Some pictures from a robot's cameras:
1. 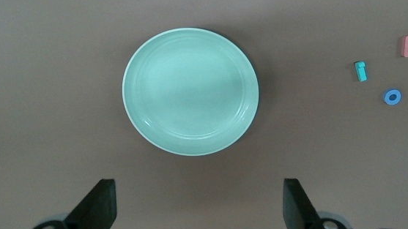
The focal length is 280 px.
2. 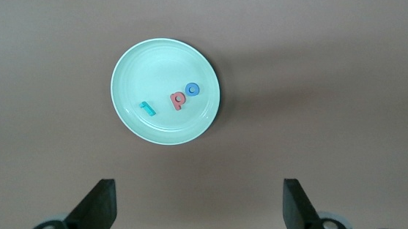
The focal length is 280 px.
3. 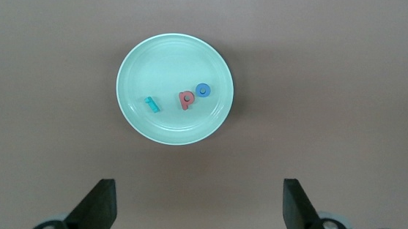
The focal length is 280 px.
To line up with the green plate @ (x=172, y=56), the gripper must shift left.
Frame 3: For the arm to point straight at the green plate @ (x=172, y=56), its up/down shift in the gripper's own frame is 7 centimeters up.
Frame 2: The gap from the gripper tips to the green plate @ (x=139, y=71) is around 39 centimeters.
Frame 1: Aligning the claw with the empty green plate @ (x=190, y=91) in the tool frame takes 3 centimeters to the left and 2 centimeters up.
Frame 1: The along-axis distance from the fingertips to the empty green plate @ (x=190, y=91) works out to 27 centimeters.
